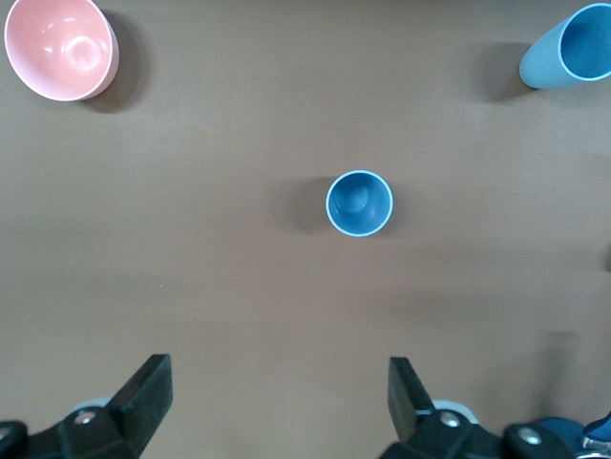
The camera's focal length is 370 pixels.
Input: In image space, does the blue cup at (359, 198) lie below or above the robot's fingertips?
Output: Above.
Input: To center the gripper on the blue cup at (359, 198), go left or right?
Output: Right.
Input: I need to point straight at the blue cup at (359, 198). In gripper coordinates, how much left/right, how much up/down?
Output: Right by 0.089 metres, up by 0.063 metres.
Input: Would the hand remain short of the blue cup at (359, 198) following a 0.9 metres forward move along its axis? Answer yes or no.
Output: No.
